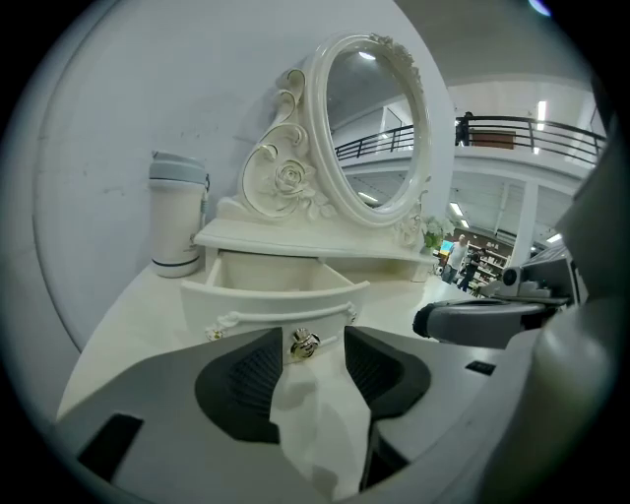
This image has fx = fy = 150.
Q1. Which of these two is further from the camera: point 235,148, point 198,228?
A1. point 235,148

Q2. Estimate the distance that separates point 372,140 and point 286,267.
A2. about 5357 mm

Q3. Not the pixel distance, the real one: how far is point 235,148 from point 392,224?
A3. about 482 mm

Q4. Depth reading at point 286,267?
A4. about 200 mm

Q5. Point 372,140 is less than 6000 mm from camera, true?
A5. yes

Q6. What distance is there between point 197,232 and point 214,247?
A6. about 95 mm

